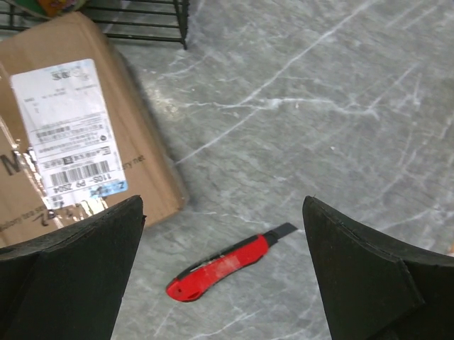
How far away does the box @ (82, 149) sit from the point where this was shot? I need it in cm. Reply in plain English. It's 26.2cm away.
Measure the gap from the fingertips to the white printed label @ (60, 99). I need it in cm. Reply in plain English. roughly 20.8cm
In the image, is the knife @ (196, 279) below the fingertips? Yes.
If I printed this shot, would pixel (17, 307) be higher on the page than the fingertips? No.
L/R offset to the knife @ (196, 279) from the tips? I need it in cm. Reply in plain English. Approximately 4.1cm left.
